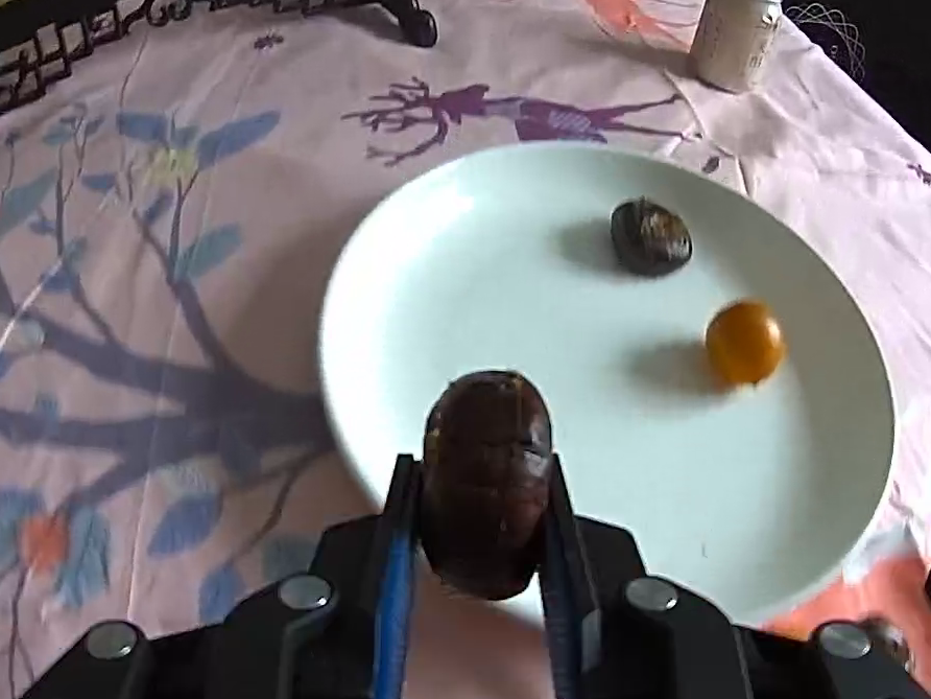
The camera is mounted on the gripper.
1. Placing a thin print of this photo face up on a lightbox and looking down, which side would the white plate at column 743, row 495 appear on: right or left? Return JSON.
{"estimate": "right"}
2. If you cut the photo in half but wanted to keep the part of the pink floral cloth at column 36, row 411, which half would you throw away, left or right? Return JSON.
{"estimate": "right"}
